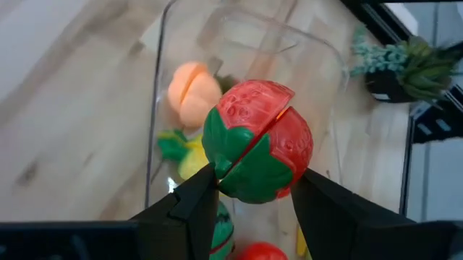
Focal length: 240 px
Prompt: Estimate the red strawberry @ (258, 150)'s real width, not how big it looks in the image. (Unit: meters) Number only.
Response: 0.041

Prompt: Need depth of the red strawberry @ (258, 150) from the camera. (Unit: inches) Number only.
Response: 3.2

